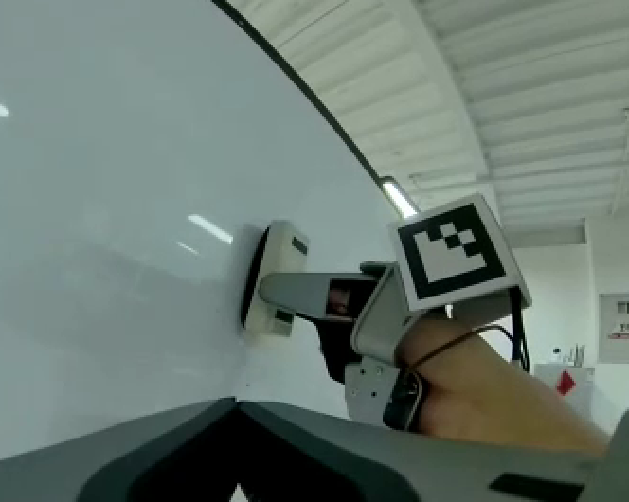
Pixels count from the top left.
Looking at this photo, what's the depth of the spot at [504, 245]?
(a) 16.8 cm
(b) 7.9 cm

(a) 16.8 cm

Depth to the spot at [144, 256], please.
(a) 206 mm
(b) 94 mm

(a) 206 mm

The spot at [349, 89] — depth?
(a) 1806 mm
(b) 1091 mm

(a) 1806 mm

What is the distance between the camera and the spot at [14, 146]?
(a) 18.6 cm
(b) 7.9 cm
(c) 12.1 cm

(c) 12.1 cm

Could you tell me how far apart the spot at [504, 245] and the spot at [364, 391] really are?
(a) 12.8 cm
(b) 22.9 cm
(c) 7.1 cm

(a) 12.8 cm

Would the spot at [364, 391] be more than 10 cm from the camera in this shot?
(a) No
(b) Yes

(b) Yes

